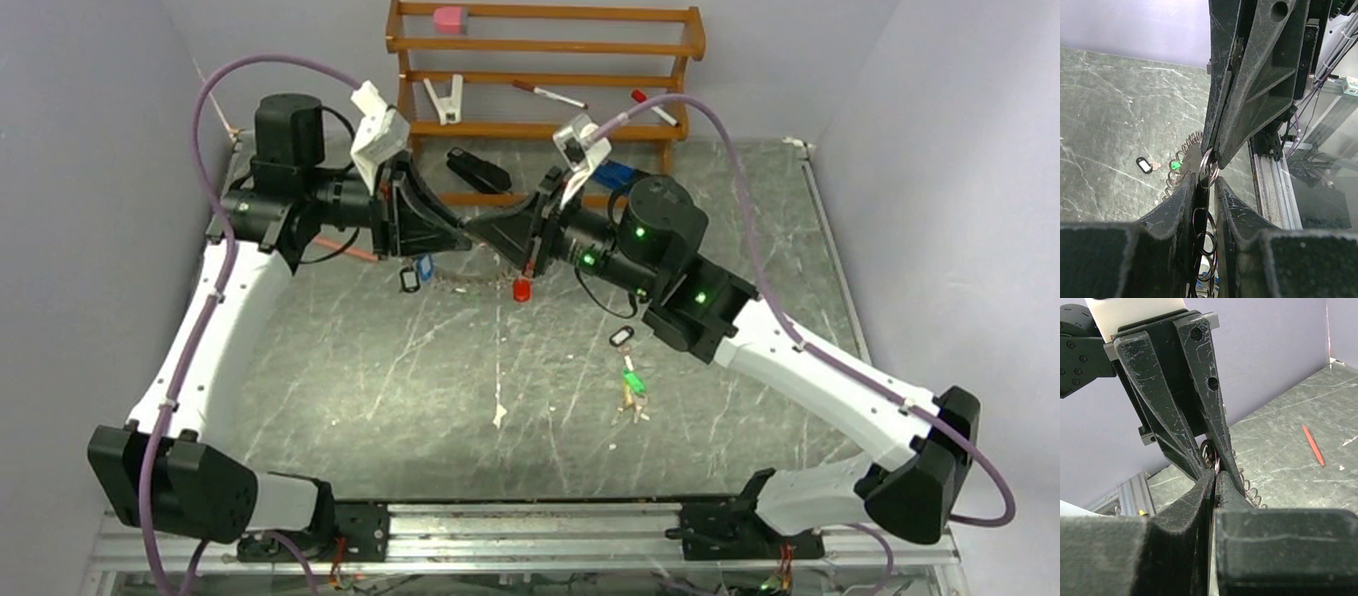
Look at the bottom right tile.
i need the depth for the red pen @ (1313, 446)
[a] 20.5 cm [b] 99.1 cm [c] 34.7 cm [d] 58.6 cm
d
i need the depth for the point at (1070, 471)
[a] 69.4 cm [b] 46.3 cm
a
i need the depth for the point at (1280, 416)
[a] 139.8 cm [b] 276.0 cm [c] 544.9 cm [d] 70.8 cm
d
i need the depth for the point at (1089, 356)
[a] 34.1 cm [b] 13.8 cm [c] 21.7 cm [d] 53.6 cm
c
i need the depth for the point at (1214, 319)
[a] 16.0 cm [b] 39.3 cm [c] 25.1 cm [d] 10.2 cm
a
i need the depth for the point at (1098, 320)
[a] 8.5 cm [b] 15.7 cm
b
